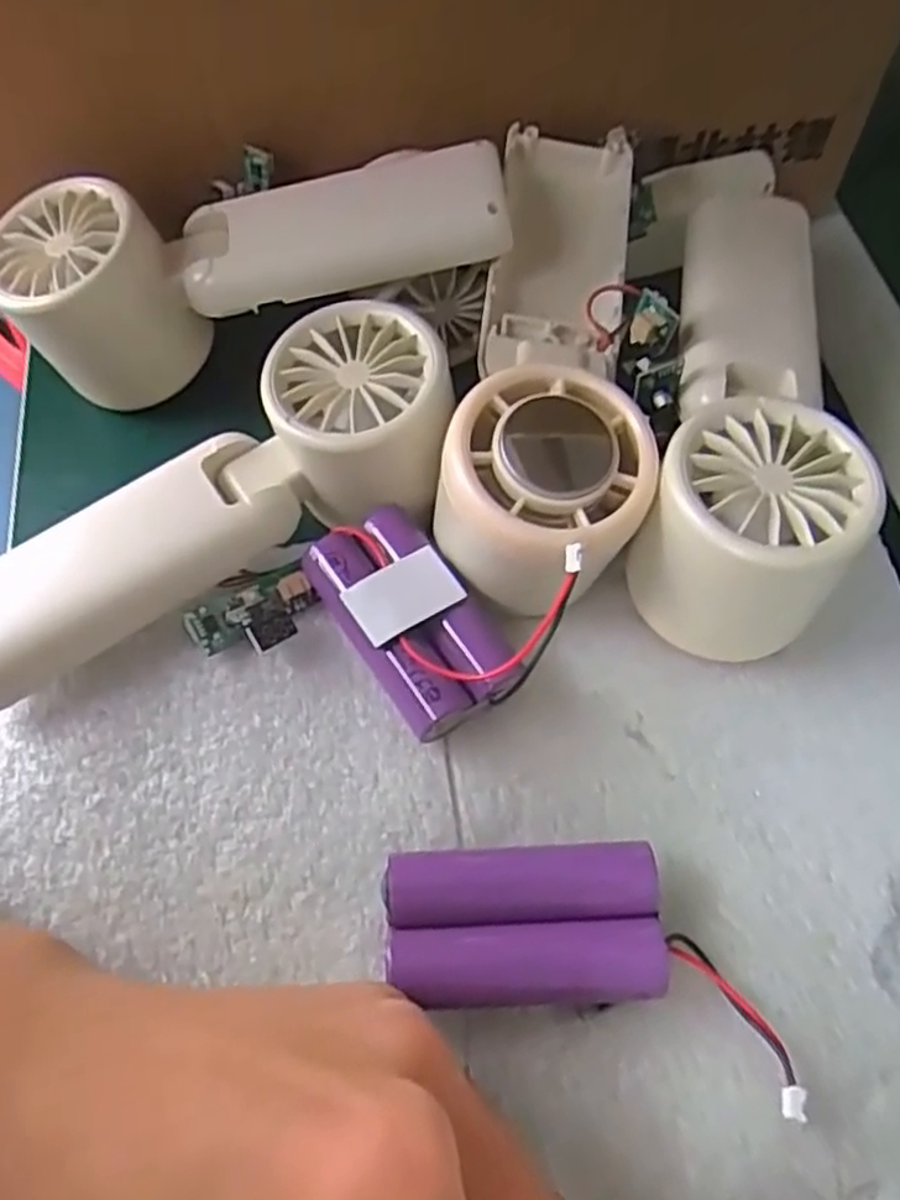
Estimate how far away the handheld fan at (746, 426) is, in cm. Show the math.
Edges: (797, 204), (712, 661)
Physical size ~ 14.6 cm
Size in pixels = sqrt((797 - 712)**2 + (661 - 204)**2) = 465 px
Focal length ~ 850 px
Depth = focal length * physical size / size in pixels = 850 * 14.6 / 465 = 26.7 cm
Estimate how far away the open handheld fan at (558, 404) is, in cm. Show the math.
Edges: (606, 139), (540, 616)
Physical size ~ 14.8 cm
Size in pixels = sqrt((606 - 540)**2 + (616 - 139)**2) = 482 px
Depth = focal length * physical size / size in pixels = 850 * 14.8 / 482 = 26.1 cm
